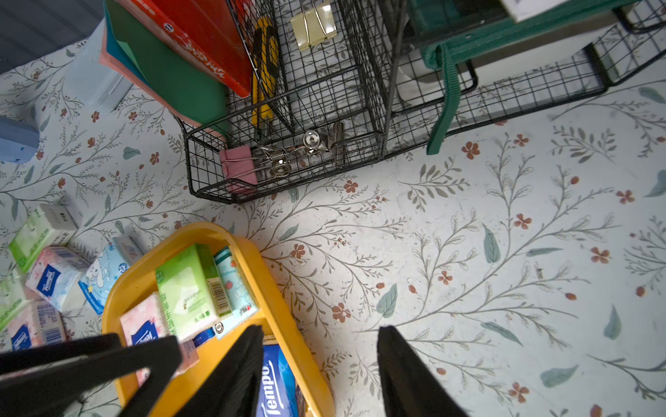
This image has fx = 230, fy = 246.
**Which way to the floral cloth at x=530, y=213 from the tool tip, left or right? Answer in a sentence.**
From the hand's current position, the floral cloth at x=530, y=213 is to the right.

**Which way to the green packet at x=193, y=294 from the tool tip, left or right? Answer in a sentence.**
From the hand's current position, the green packet at x=193, y=294 is to the left.

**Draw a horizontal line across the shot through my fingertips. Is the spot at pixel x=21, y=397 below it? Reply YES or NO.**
YES.

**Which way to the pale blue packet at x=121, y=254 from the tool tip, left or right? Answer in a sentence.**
From the hand's current position, the pale blue packet at x=121, y=254 is to the left.

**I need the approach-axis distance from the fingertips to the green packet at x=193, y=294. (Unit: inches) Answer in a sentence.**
In the pointing direction, the distance still to close between the jaws and the green packet at x=193, y=294 is 4.0 inches.

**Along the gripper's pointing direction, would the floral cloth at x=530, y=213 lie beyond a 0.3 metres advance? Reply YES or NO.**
NO

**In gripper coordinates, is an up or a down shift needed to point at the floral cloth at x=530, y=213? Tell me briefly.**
It's down in the gripper's frame.

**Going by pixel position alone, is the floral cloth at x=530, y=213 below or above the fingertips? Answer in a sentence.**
In the photo, the floral cloth at x=530, y=213 is above the fingertips.

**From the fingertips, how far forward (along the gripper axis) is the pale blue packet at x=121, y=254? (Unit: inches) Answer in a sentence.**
Along the tool axis, the pale blue packet at x=121, y=254 sits beyond the tool tip by 6.9 inches.

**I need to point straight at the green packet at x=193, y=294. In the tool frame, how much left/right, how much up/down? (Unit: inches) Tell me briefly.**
Move 5.0 inches to the left and 3.3 inches down.

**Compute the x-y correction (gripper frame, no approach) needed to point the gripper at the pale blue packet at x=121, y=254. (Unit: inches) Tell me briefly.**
You'd move 10.1 inches to the left and 3.9 inches down.

